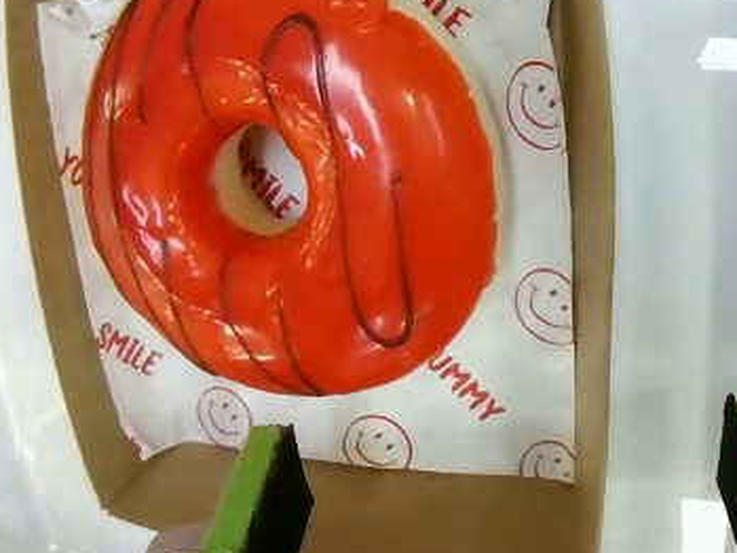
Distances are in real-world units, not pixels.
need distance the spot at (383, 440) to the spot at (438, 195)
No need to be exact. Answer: 8 cm.
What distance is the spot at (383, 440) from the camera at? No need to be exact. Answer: 19 cm.
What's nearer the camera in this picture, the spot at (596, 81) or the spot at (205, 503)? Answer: The spot at (596, 81).
